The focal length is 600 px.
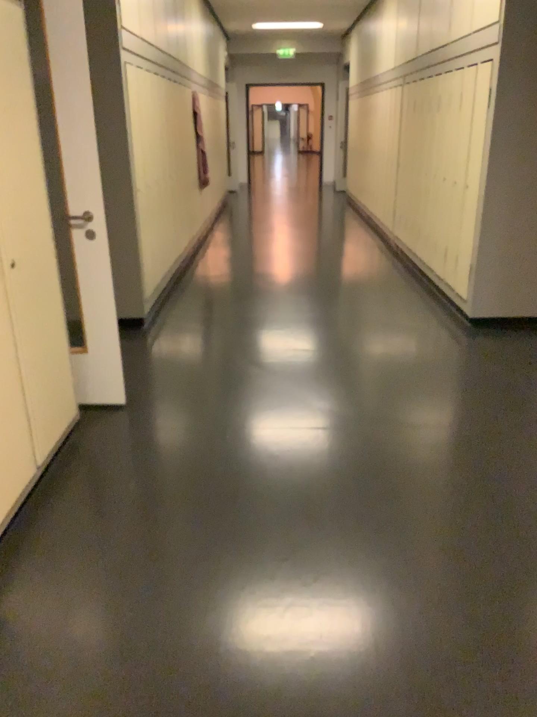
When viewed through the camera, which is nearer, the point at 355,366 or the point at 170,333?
the point at 355,366

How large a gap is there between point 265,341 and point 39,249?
1958 mm

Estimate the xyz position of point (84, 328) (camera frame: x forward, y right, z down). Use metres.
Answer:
(2.96, -0.90, -0.11)

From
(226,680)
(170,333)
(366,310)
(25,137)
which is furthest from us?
(366,310)

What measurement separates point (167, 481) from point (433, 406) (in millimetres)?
1452

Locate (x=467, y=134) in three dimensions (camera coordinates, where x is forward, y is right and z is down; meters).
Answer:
(4.32, 1.44, -1.55)

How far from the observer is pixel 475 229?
413 cm

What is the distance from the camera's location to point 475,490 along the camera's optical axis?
2436 millimetres

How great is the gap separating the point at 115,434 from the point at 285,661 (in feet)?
5.04

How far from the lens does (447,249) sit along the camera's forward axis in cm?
474

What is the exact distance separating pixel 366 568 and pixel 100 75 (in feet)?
10.1

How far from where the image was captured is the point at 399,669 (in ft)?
5.39

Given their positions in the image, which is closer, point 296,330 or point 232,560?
point 232,560

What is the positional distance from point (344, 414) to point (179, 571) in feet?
4.35

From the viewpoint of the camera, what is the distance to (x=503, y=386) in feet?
11.0

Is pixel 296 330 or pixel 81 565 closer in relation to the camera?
pixel 81 565

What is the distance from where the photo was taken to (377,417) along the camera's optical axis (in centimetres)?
303

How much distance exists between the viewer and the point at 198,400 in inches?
128

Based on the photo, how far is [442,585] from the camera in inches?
76.3

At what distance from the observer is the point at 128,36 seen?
13.3 ft

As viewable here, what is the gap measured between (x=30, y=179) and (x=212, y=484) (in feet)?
4.59

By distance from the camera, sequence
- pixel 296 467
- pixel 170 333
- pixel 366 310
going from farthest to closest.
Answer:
pixel 366 310 > pixel 170 333 > pixel 296 467

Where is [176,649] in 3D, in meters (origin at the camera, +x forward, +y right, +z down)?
(1.71, -0.26, 0.85)
